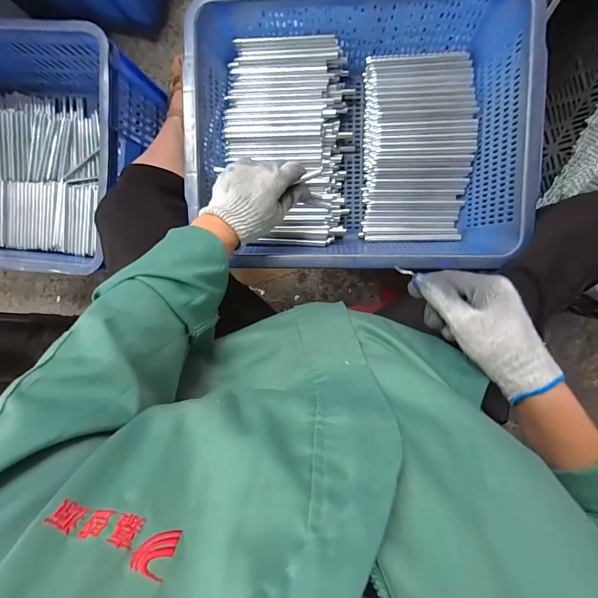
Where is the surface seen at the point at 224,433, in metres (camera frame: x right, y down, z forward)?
(-0.045, 0.081, 0.209)

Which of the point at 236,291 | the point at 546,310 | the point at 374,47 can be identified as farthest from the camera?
the point at 374,47

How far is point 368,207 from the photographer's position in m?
0.536

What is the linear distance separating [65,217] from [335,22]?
67.2 cm

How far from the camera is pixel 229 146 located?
497mm

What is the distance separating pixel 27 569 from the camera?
0.461 ft

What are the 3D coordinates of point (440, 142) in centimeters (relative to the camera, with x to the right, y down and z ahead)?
(21.5, -23.7, 49.7)

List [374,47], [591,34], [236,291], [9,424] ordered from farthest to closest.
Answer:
[591,34] > [374,47] > [236,291] > [9,424]

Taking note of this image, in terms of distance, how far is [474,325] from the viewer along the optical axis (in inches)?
11.44

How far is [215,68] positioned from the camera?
0.456 metres

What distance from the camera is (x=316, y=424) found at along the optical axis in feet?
0.741

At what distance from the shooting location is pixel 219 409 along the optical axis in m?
0.227

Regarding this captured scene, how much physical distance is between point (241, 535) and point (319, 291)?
2.207 feet

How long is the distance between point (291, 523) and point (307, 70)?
0.543 metres

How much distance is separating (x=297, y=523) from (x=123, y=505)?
3.38 inches

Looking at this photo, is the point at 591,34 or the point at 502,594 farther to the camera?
the point at 591,34

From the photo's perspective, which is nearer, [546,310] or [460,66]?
[546,310]

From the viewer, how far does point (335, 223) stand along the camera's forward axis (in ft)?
1.726

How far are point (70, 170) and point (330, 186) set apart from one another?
67.8cm

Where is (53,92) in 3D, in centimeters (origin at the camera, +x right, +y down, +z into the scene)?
(-59.1, -50.0, 80.1)

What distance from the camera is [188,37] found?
0.414 meters

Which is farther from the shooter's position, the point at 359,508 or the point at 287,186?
the point at 287,186

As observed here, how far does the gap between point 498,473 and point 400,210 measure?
0.418m
